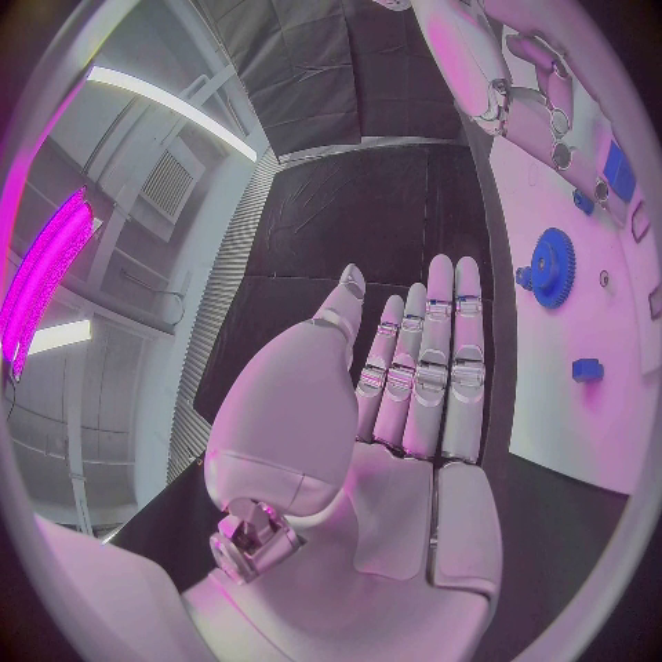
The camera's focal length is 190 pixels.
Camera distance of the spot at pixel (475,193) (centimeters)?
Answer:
Maybe 64.0 cm.
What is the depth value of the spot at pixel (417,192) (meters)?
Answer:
That's 0.752 m.
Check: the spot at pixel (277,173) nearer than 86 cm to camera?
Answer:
Nope
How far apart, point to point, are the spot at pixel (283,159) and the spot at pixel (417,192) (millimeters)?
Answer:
It comes to 1124 mm.
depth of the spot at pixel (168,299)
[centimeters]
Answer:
Roughly 134.8 cm.
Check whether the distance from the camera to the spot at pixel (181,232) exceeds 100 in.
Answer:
Nope
